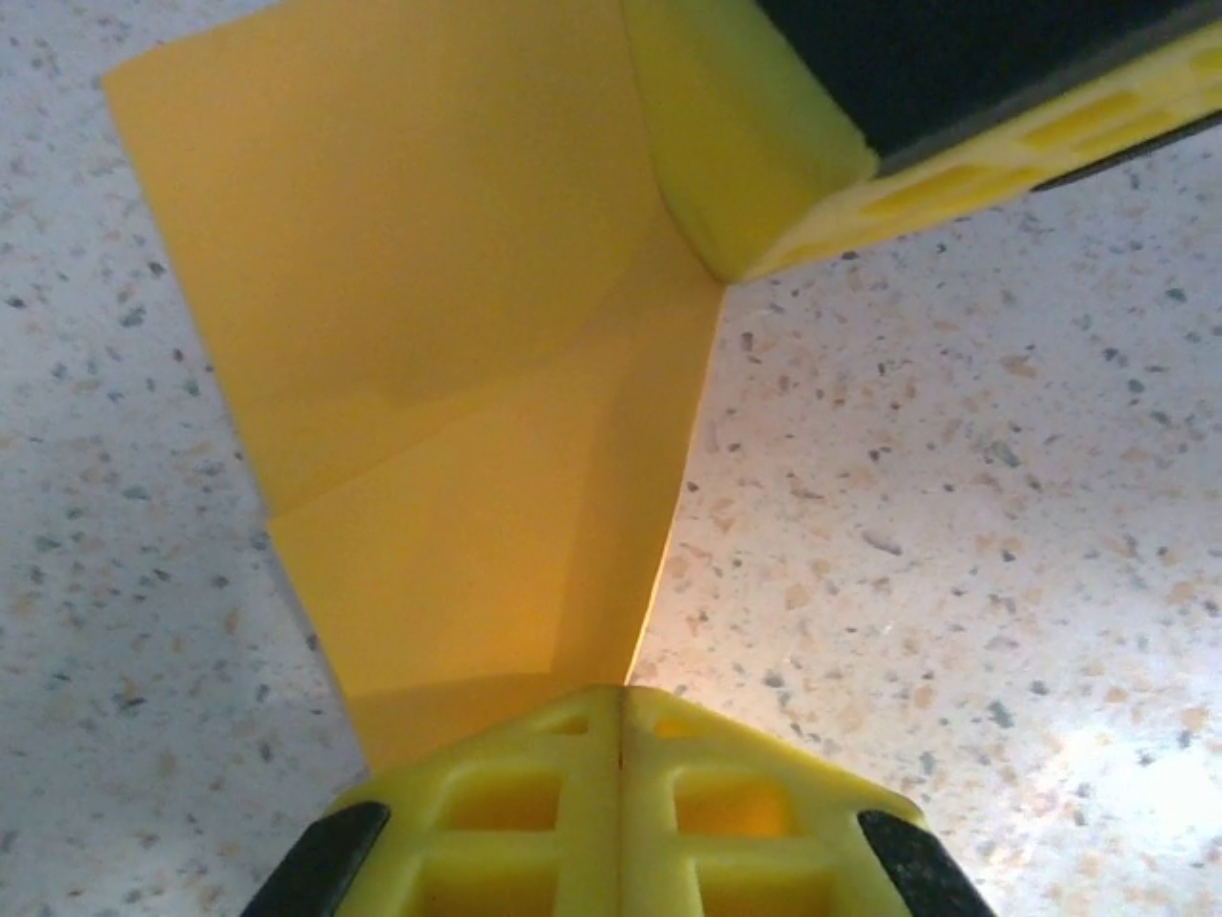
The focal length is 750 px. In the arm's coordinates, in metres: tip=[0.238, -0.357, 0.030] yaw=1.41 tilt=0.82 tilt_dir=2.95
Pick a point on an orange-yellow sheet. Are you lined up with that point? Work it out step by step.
Orange-yellow sheet: at (451, 300)
Where the gripper would land if lowered straight down: (617, 729)
Offset right in the picture ~ -0.030 m
Offset up in the picture ~ 0.070 m
Picture right, in the arm's axes = (cos(yaw), sin(yaw)) = (cos(1.41), sin(1.41)) = (0.160, 0.987)
Picture up, in the arm's axes = (-sin(yaw), cos(yaw)) = (-0.987, 0.160)
Move = offset right * picture right + offset up * picture up = -0.030 * (0.160, 0.987) + 0.070 * (-0.987, 0.160) = (-0.074, -0.018) m
Goal = tip + move = (0.238, -0.357) + (-0.074, -0.018) = (0.164, -0.375) m
Length of the move = sqrt((-0.074)**2 + (-0.018)**2) = 0.076 m
Lined up (within 0.02 m)? 0.076 >= 0.02, so no
